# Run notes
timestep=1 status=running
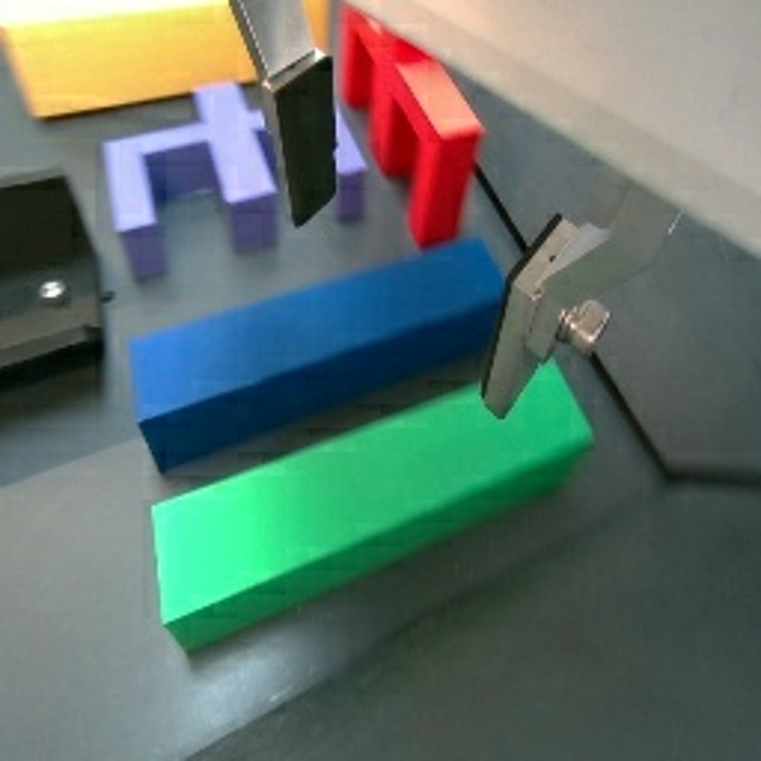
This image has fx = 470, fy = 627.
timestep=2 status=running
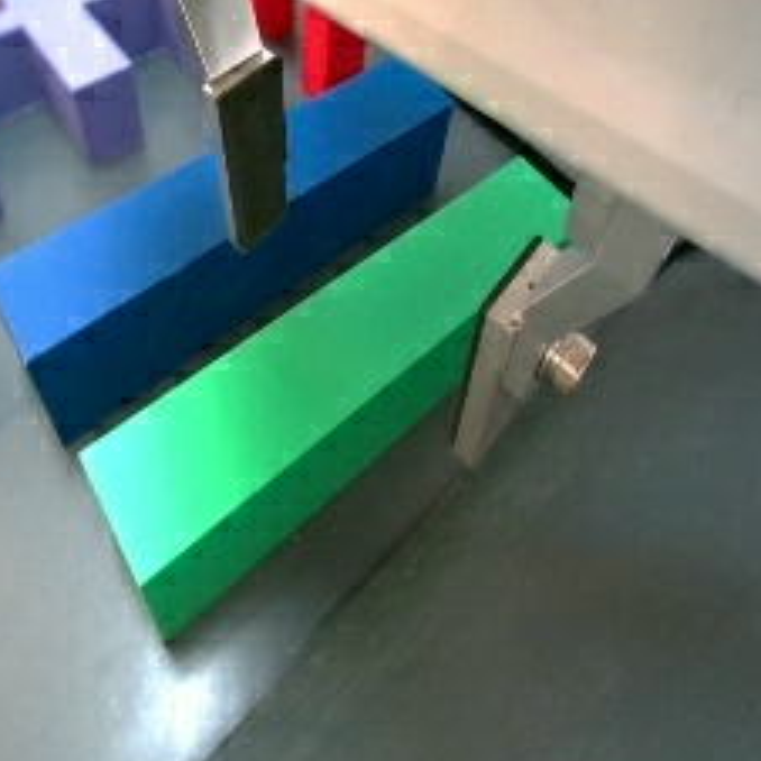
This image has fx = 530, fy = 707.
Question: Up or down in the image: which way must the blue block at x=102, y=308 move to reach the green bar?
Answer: down

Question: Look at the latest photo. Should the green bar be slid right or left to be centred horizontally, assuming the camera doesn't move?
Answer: right

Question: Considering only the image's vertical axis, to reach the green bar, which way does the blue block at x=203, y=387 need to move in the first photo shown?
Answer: down

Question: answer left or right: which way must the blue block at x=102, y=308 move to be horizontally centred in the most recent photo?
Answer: right

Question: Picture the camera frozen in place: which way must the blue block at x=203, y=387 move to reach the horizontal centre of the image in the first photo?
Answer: right

